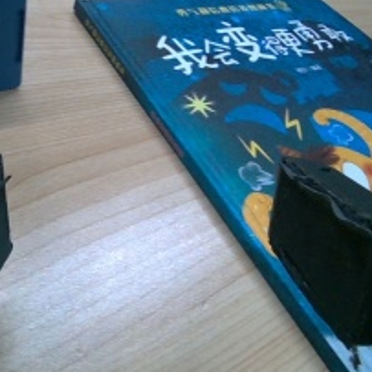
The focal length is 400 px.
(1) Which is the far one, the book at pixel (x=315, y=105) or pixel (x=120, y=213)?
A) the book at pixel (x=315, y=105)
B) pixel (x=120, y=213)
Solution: A
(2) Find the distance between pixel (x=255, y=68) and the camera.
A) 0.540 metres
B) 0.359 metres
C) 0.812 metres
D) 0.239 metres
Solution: D
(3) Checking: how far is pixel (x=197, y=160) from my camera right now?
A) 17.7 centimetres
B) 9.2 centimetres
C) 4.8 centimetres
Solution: A
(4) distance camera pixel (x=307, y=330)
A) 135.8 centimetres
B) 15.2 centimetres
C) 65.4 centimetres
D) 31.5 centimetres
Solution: B
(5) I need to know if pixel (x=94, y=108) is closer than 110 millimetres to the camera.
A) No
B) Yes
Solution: A
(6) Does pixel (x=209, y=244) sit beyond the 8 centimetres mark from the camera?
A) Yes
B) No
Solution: A
